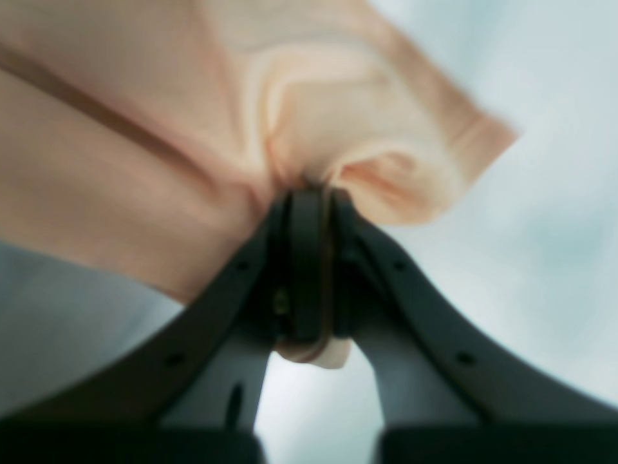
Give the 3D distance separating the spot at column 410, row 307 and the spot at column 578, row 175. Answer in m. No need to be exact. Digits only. 0.21
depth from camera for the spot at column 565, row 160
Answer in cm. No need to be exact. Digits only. 21
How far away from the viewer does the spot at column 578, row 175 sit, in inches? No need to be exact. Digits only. 8
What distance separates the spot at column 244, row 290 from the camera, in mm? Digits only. 77
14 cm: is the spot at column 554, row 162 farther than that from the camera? yes
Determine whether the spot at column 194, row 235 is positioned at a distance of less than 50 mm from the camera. no
